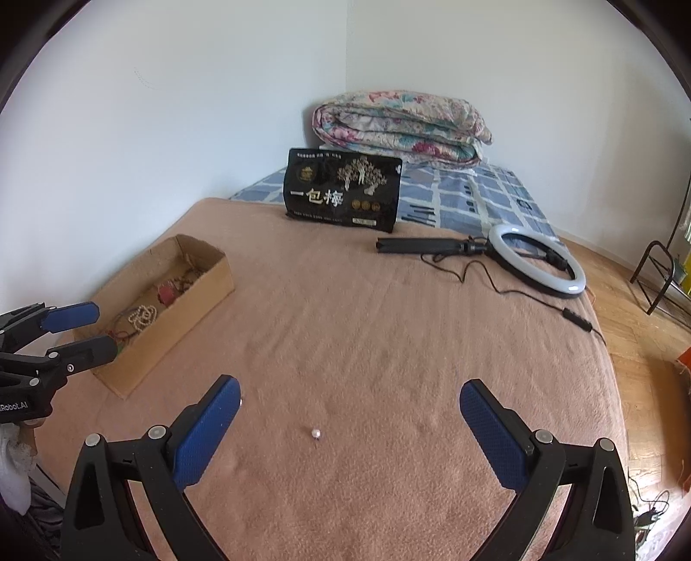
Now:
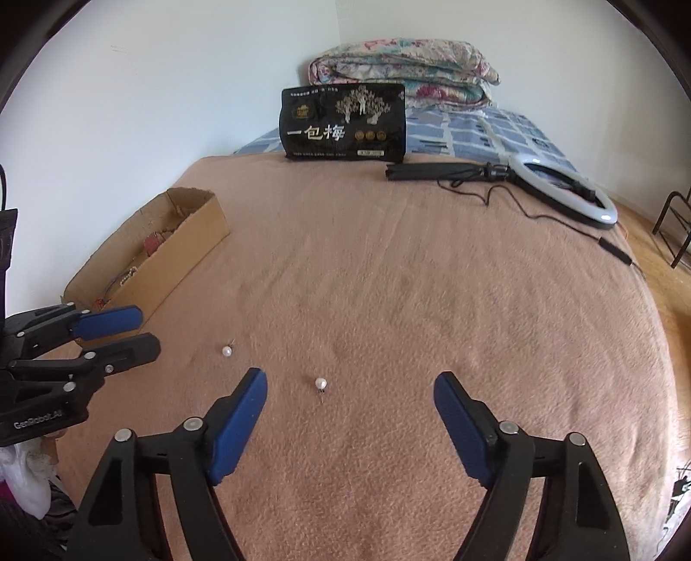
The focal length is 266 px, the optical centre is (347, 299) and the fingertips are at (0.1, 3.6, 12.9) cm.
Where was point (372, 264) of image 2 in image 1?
[359, 337]
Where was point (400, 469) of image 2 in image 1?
[374, 498]
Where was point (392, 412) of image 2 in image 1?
[369, 457]
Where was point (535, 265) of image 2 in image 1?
[497, 340]
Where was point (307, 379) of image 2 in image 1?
[304, 429]
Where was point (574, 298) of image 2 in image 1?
[527, 369]
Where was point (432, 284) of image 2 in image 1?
[407, 358]
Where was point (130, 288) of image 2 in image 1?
[148, 335]
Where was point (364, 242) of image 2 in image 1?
[354, 315]
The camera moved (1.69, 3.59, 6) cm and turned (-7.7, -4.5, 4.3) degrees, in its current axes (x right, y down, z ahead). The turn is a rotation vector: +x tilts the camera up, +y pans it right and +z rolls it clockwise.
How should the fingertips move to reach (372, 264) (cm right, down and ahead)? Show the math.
Same point in image 1: (359, 337)
Lens distortion: small
Corrected for the turn = (359, 337) rotated by (7.7, 4.5, -4.3) degrees = (381, 299)
Parallax in y = 299 - 264 = 35 px
Pixels from centre = 299 - 299 = 0 px
Depth = (focal length * move down - pixels from centre * move ahead) / parallax = (266 * 3.59 - 0 * 6) / 35 = (954.94 - 0) / 35 = 954.94 / 35 = 27.3 cm
Right of the camera = (x - centre x) * depth / focal length = (372 - 347) * 27.3 / 266 = 2.6 cm
Down from the camera = (y - centre y) * depth / focal length = (264 - 299) * 27.3 / 266 = -3.6 cm
Offset = (right, down, depth) - fingertips = (2.6, -3.6, 27.3) - (0.1, 3.6, 12.9) = (2.5, -7.2, 14.4) cm
Would the fingertips close on that exact spot? no
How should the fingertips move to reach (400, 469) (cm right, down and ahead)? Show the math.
Same point in image 1: (374, 498)
Lens distortion: too large to triangulate
Depth: about 14.7 cm
Right of the camera: about 3.5 cm
Down from the camera: about 11.2 cm
Offset = (right, down, depth) - fingertips = (3.5, 11.2, 14.7) - (0.1, 3.6, 12.9) = (3.4, 7.6, 1.8) cm
Would the fingertips close on that exact spot? no
